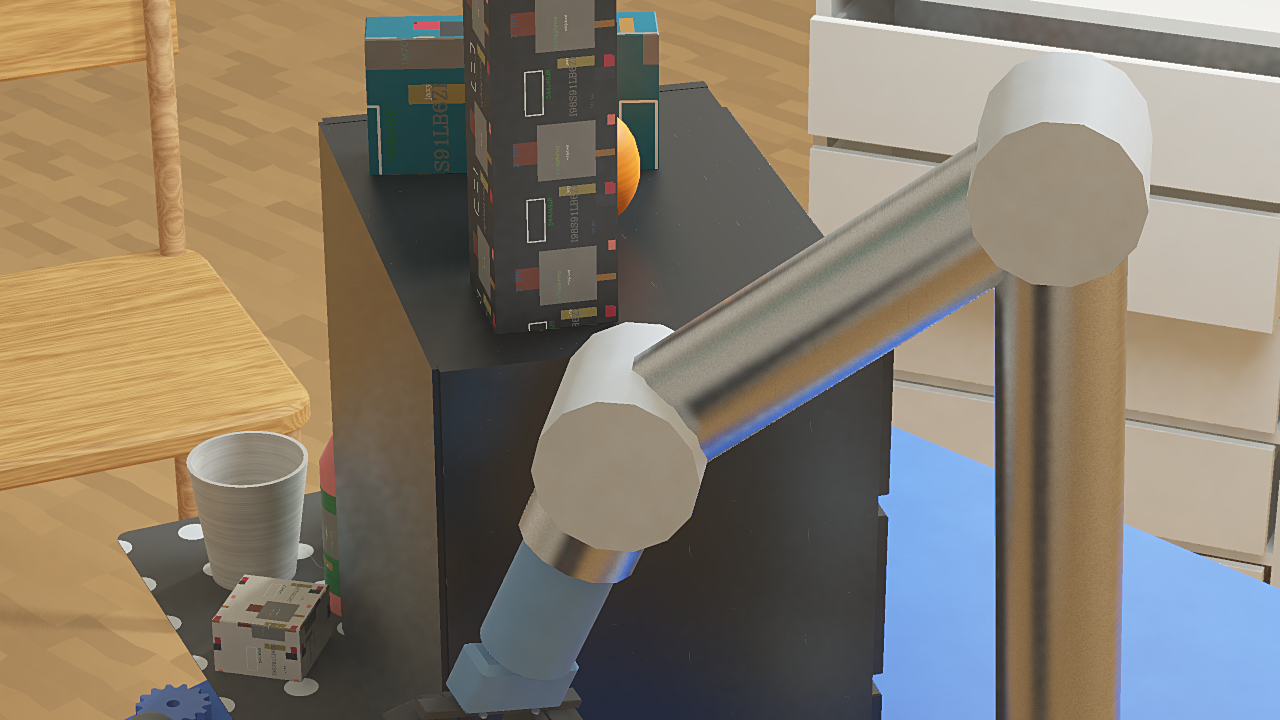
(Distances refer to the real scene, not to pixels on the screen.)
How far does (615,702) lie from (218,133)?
10.672ft

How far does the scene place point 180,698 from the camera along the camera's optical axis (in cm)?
217.7

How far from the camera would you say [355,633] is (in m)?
2.22

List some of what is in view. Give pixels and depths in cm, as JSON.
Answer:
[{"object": "cup", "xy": [249, 503], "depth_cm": 228.4}]

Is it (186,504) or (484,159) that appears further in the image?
(186,504)

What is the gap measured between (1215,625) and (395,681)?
22.84 inches

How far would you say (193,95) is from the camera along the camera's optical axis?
5210 millimetres

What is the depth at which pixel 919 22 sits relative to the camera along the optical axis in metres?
3.68

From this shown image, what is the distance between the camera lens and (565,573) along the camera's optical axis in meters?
1.70

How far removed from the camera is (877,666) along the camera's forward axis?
1977 millimetres

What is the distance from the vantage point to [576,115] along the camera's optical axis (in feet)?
5.91

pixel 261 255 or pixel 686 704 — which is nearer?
pixel 686 704

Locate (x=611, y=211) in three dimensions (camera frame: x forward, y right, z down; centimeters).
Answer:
(183.0, -1.5, -8.0)

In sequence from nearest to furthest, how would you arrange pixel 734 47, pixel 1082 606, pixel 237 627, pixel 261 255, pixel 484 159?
pixel 1082 606 → pixel 484 159 → pixel 237 627 → pixel 261 255 → pixel 734 47

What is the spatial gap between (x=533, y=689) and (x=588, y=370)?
0.19 m

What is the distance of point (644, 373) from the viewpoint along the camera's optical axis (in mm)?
1660

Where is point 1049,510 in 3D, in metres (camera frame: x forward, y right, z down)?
(1.644, 0.199, 0.073)

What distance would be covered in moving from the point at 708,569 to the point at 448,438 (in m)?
0.18
